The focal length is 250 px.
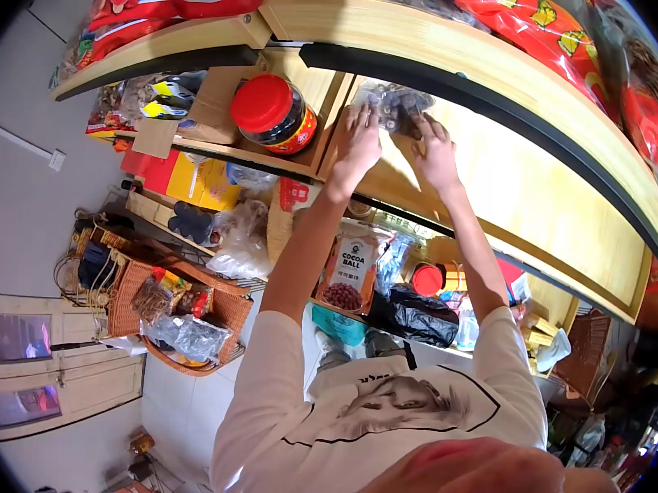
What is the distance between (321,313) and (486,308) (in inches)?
45.02

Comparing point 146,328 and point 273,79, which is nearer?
point 273,79

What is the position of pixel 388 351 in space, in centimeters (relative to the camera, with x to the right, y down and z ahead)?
(20.1, 35.3, 77.8)

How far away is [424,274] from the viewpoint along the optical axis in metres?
0.73

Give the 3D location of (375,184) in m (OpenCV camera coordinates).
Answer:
(0.104, -0.139, 0.543)

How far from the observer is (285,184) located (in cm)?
83.5

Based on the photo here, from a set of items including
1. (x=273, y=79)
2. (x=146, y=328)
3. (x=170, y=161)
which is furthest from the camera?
(x=146, y=328)

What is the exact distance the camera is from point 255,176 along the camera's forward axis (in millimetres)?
834

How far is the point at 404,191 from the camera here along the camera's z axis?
523 millimetres

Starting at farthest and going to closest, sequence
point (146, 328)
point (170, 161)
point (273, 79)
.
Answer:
point (146, 328) > point (170, 161) > point (273, 79)

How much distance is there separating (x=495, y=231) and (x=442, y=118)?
0.960 ft

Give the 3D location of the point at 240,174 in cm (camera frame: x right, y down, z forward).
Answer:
(-31.4, -25.6, 83.1)

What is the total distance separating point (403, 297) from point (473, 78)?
0.79 m

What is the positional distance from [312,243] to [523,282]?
0.93 meters

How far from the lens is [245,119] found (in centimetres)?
39.6

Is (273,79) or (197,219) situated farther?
(197,219)

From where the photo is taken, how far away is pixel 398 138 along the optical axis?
0.51 meters

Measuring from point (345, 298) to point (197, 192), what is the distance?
0.60 metres

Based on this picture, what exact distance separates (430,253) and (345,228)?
328 mm

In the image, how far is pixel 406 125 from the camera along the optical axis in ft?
1.63

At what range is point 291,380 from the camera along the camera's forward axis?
10.58 inches

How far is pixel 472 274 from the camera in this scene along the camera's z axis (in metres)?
0.39
